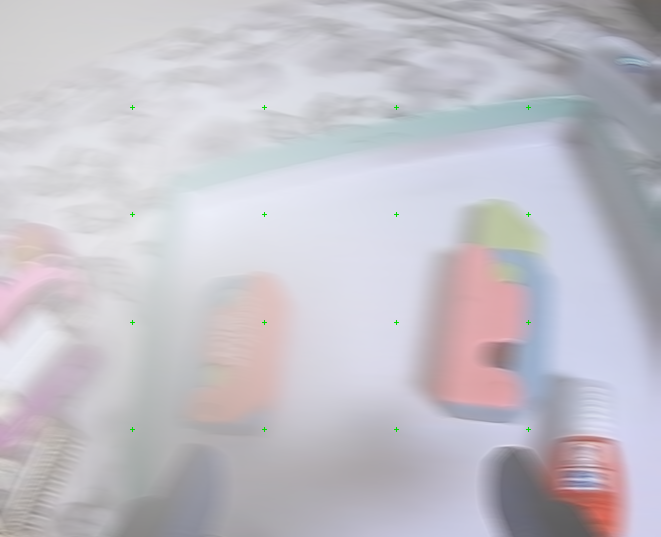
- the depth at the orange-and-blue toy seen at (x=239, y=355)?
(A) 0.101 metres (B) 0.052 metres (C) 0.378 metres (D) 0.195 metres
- D
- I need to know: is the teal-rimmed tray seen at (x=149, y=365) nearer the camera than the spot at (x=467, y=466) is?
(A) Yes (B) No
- B
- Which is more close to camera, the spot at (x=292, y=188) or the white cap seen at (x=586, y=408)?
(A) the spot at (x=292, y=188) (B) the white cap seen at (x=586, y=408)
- B
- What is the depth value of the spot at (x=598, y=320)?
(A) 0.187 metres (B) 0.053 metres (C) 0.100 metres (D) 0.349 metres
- A
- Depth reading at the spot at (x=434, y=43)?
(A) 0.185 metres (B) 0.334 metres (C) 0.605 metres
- B
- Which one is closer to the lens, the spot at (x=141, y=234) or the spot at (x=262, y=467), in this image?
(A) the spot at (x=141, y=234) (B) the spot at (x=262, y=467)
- B
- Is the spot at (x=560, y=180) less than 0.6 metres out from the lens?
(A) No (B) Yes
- B
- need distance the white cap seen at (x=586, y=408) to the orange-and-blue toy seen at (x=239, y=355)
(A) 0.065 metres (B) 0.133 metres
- B
